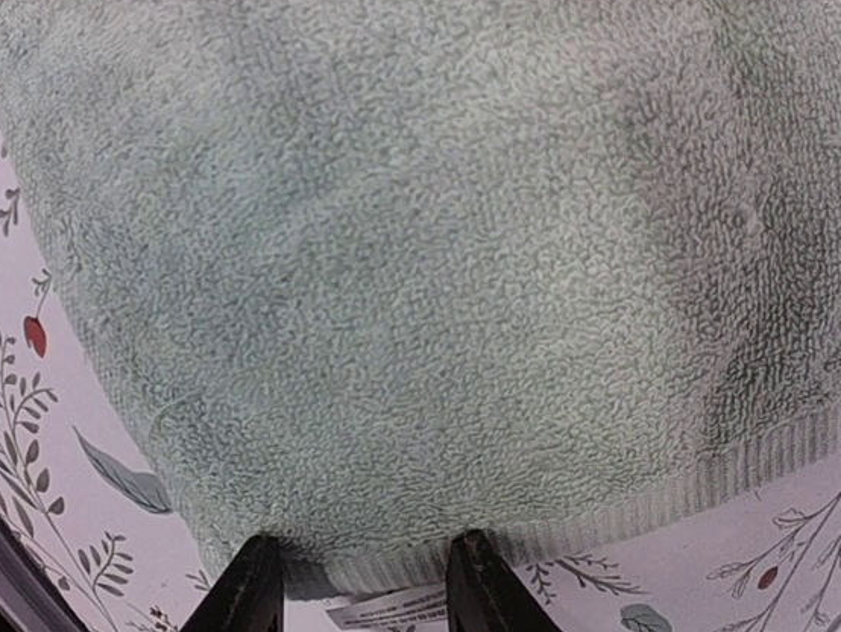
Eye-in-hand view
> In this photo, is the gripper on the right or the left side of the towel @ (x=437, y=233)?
left
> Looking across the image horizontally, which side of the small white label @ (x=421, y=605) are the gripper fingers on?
left
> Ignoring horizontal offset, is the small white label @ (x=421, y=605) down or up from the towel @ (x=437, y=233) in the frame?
down
